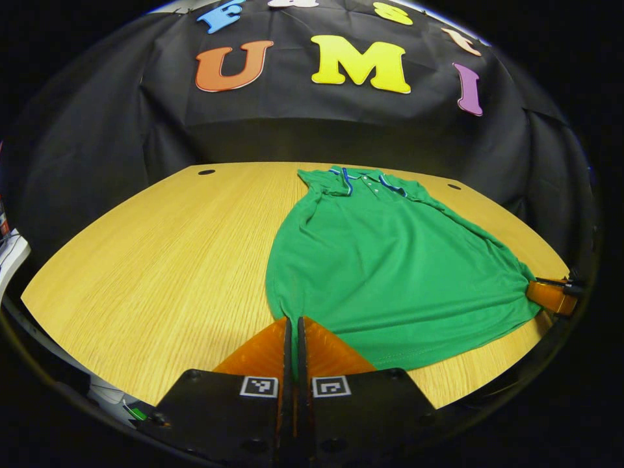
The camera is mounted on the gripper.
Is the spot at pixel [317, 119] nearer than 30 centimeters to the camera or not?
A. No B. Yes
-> A. No
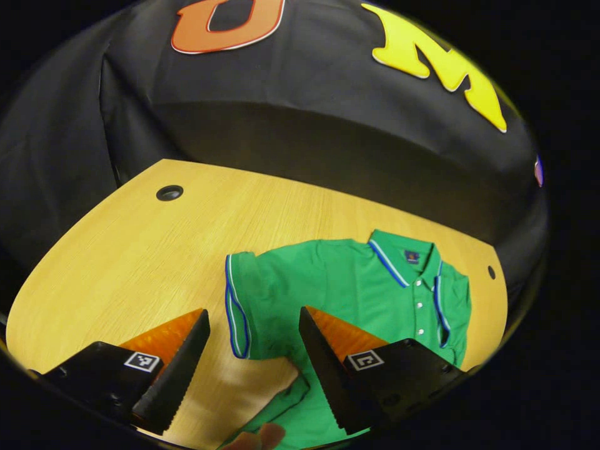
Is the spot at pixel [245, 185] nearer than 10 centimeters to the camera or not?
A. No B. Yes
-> A. No
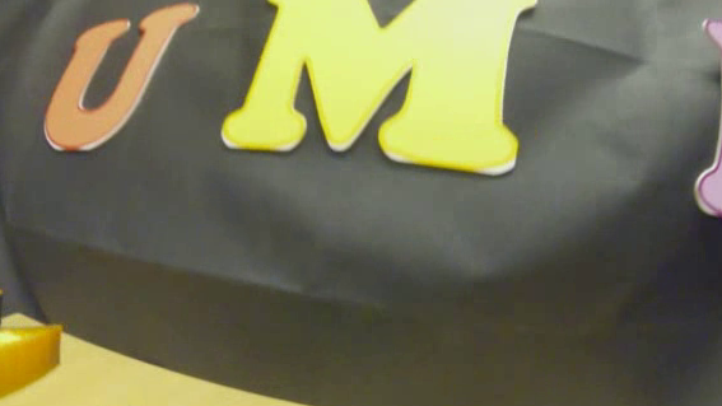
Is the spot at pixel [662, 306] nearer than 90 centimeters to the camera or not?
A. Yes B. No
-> A. Yes
